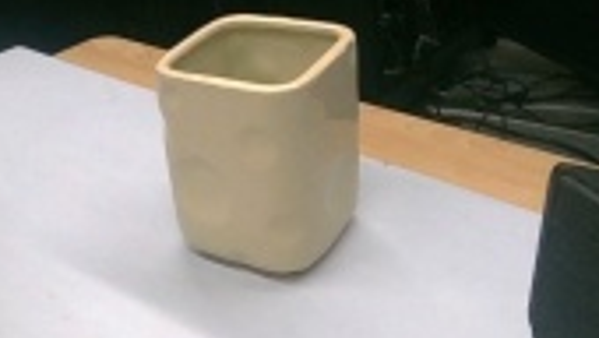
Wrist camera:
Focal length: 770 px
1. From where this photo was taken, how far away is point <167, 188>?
472mm
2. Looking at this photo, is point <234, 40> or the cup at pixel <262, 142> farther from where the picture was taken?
point <234, 40>
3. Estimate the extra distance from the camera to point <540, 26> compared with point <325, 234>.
1614mm
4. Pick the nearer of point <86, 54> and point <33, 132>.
point <33, 132>
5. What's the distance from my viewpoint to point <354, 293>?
384mm
